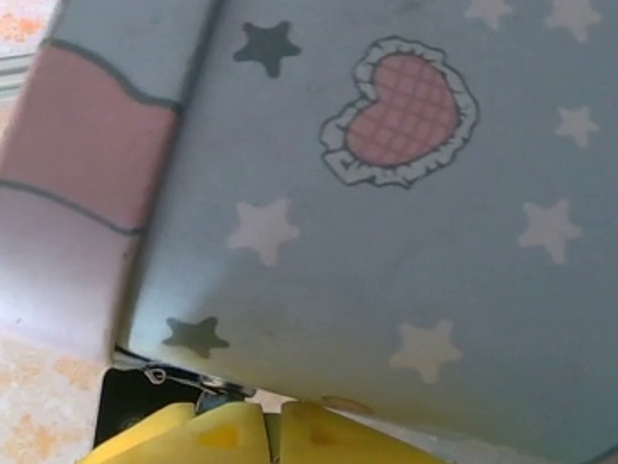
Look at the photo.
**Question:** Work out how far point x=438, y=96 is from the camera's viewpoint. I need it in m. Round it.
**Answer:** approximately 0.08 meters

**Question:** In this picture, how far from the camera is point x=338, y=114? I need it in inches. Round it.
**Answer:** approximately 3 inches

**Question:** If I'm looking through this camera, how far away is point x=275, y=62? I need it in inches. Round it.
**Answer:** approximately 3 inches

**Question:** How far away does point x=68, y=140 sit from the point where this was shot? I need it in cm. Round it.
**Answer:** approximately 7 centimeters

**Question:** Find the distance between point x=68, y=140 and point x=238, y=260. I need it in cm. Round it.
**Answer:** approximately 2 centimeters

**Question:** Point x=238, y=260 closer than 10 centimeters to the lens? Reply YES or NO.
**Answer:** YES

